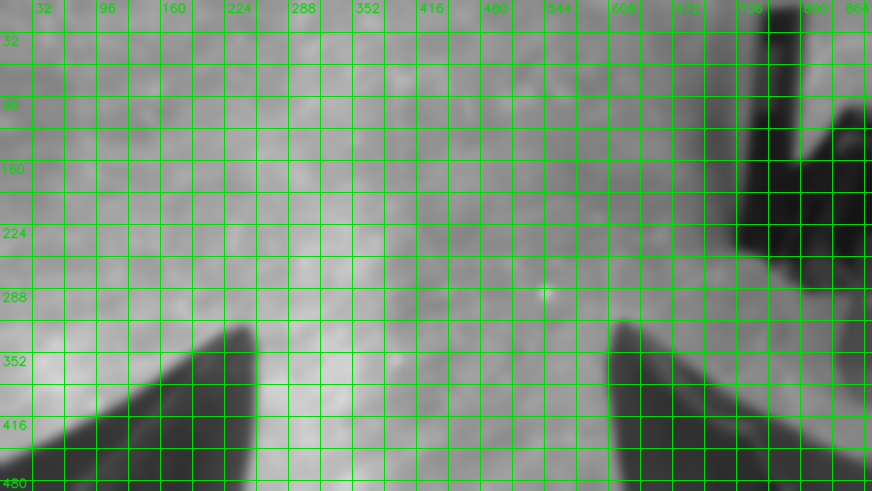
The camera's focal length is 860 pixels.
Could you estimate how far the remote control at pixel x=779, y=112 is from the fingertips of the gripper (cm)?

about 43.4 cm

